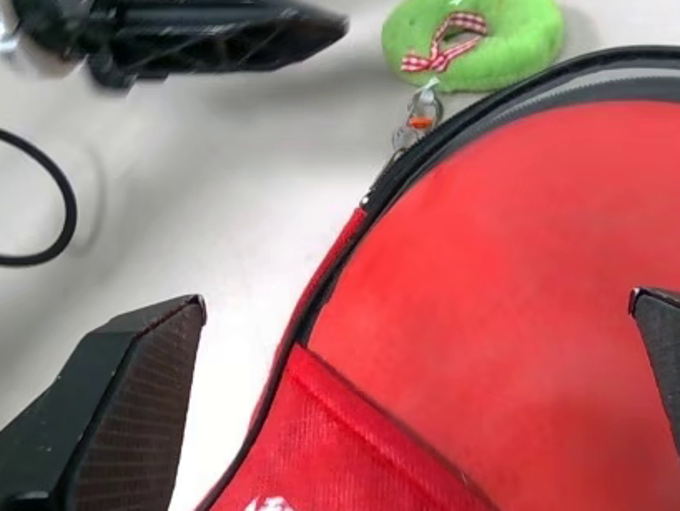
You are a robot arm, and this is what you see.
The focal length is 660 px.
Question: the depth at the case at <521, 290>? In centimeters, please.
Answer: 18.9 cm

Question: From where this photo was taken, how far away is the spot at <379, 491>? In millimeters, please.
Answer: 169 mm

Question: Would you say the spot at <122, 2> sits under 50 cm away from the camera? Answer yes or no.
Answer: Yes

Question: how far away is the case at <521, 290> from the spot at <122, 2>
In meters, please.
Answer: 0.160 m

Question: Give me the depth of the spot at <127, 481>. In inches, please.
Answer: 2.9 in

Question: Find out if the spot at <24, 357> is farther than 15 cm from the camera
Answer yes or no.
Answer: Yes

